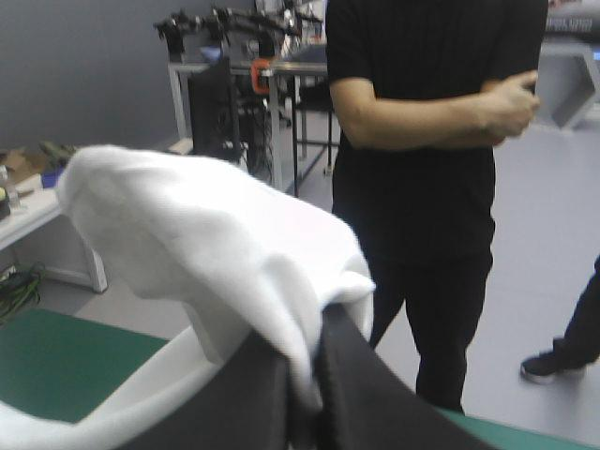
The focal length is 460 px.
(1) Measure how far the spot at <574, 355> and the spot at <570, 382> are from each other. In metres, please. Digits only.
Solution: 0.17
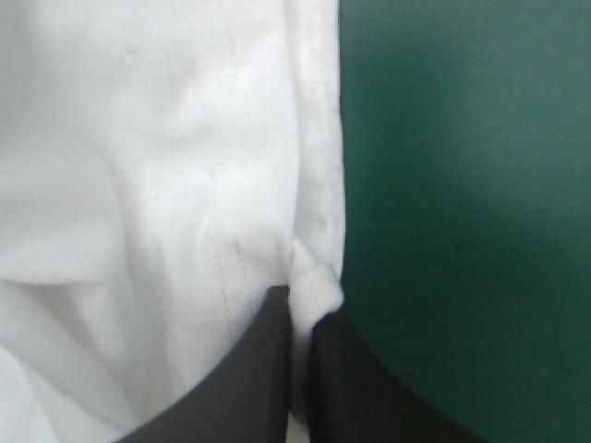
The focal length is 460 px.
(2) Measure how far the spot at <144, 294> and the spot at <444, 417> are from each other. In metres, please. Digits only.
Solution: 0.09
